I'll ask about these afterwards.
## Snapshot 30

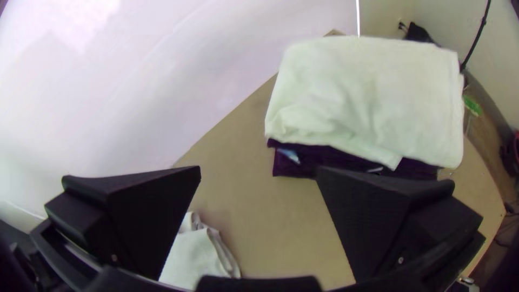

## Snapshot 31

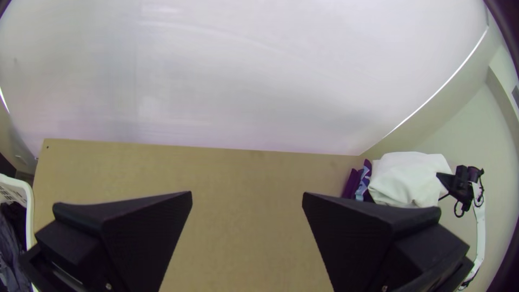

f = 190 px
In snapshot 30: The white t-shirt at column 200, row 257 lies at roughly 33.9 cm from the camera.
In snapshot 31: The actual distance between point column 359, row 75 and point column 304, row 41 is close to 24.7 cm.
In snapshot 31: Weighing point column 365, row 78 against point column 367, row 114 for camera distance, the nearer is point column 365, row 78.
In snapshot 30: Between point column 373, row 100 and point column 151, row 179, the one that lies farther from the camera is point column 373, row 100.
